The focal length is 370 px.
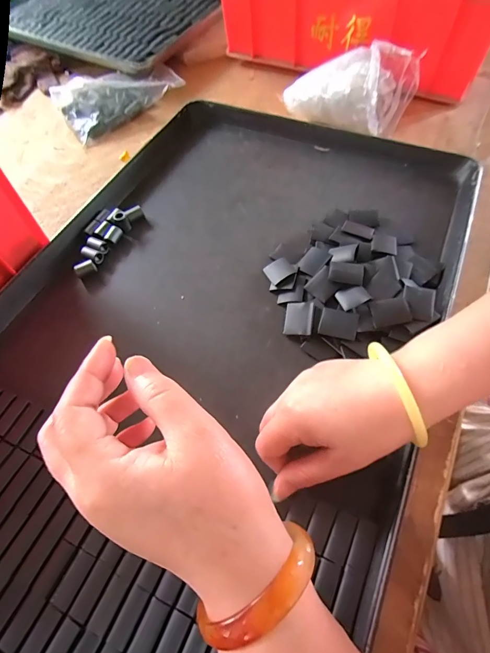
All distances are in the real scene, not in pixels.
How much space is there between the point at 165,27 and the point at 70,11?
0.212m

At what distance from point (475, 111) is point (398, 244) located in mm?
311

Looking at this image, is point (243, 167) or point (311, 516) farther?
point (243, 167)

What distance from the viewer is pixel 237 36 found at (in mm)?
577

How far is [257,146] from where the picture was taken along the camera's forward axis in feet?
1.627

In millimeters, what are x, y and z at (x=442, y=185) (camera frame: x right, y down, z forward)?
(236, -169, 439)

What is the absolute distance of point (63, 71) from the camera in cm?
63.6

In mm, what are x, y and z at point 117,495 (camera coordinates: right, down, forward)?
(-52, 68, 149)

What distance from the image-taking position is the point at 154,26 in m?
0.629

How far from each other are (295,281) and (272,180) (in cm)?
17.4

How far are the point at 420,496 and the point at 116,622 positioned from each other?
9.05 inches

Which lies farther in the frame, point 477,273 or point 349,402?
point 477,273

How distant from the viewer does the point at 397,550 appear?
267 millimetres

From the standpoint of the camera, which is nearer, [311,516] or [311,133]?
[311,516]

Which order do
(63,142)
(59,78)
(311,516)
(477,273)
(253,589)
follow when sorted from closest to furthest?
(253,589) → (311,516) → (477,273) → (63,142) → (59,78)

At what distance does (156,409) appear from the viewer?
0.170 m

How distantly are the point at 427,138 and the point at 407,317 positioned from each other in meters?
0.319

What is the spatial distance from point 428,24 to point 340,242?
1.134 feet

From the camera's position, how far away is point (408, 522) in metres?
0.277

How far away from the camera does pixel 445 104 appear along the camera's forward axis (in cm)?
52.5

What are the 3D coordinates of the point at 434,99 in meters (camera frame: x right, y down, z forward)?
(0.275, -0.328, 0.531)

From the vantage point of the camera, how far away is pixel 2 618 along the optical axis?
0.764 feet

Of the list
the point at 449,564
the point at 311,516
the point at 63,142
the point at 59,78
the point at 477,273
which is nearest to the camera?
the point at 311,516
